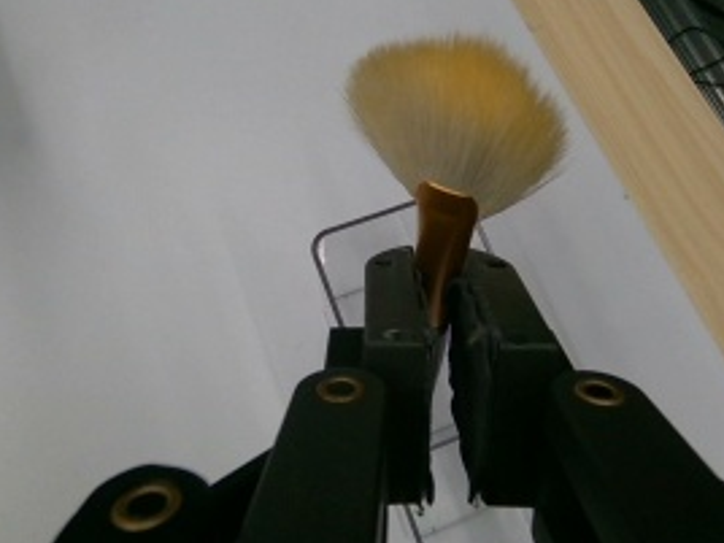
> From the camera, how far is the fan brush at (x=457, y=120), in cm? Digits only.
9.6
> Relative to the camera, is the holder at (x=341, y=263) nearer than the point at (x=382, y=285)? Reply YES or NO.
NO
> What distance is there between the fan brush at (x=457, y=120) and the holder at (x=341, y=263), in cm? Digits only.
22.1
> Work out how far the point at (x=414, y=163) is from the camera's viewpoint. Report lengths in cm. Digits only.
10.0
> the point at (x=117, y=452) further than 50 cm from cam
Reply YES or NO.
NO
